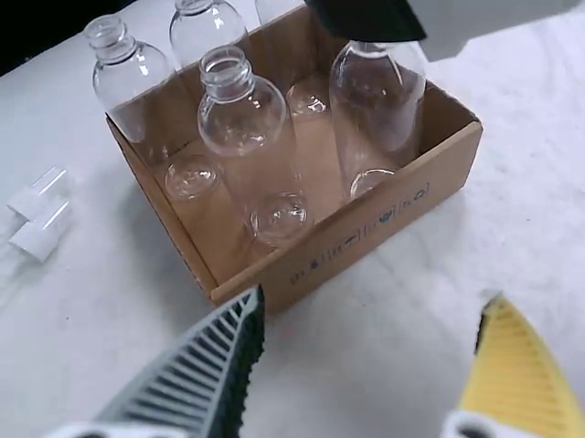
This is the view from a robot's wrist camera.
The spot at pixel 273,239 is at a depth of 29.3 cm.
The spot at pixel 54,58 is at a depth of 50.0 cm.
The cardboard box at 366,228 is at a depth of 25.6 cm.
